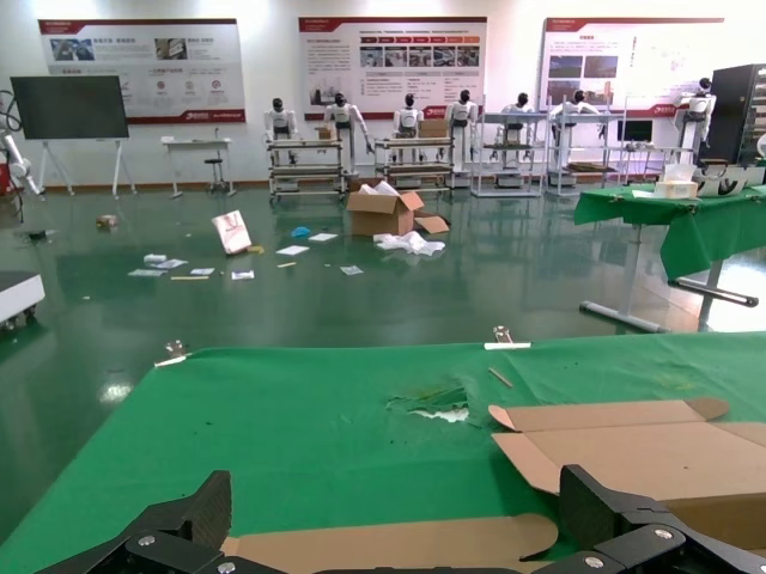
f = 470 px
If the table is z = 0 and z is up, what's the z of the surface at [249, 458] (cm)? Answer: 0 cm
